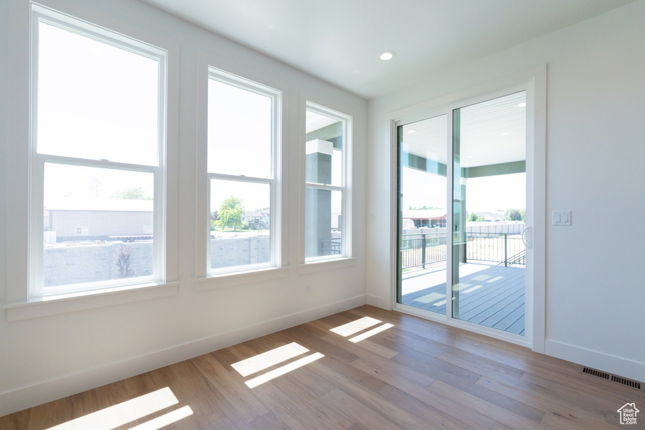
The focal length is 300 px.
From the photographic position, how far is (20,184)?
1.90 meters

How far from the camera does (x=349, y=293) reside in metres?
4.05

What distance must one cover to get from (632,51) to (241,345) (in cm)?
412

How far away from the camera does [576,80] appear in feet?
8.44

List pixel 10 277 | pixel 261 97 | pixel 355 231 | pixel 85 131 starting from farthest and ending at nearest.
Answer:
pixel 355 231, pixel 261 97, pixel 85 131, pixel 10 277

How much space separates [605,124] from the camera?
8.01 feet

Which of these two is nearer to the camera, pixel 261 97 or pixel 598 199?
pixel 598 199

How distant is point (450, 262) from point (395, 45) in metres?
2.41

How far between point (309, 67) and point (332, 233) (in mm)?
2036

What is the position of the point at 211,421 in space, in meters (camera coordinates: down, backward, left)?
(1.24, -1.79, 0.67)

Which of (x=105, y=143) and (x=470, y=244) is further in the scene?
(x=470, y=244)

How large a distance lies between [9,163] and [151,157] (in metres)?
0.84

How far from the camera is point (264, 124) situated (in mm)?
3221

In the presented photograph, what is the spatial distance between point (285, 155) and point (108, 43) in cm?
173

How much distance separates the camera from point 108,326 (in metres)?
2.19

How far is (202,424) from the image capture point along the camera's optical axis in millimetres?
1764

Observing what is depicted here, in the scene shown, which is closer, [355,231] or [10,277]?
[10,277]

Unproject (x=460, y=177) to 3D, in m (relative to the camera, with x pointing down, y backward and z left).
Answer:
(-0.44, -3.42, -1.59)

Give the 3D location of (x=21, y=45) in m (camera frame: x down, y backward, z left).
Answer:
(-1.08, -1.90, 1.93)

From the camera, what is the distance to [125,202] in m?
2.36

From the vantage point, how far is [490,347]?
9.25 ft

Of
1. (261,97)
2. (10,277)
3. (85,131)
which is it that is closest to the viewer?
(10,277)

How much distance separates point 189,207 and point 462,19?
2.82m
